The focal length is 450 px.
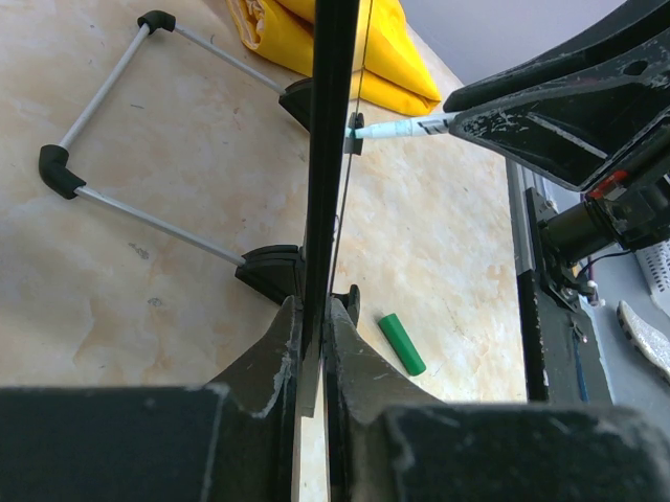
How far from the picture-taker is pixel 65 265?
176 millimetres

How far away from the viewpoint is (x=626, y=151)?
0.748ft

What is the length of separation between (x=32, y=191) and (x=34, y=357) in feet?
0.232

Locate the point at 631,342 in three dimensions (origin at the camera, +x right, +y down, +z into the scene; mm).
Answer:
(399, 123, 623)

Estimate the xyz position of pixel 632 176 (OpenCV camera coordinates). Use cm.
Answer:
(15.2, -3.8, 23.6)

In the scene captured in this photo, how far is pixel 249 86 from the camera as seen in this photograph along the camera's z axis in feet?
1.055

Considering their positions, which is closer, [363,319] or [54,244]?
[54,244]

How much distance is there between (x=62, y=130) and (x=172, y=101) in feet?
0.238

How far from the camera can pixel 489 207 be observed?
1.734ft

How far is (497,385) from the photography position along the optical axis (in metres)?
0.356

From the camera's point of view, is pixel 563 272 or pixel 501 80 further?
pixel 563 272

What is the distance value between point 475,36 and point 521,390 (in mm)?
580

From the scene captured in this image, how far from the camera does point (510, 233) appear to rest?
0.533m

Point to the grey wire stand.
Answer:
(144, 213)

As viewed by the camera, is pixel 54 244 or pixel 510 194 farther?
pixel 510 194

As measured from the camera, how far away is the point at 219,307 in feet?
0.713

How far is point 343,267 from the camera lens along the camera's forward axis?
0.298 m

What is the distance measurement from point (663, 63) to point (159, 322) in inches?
9.52
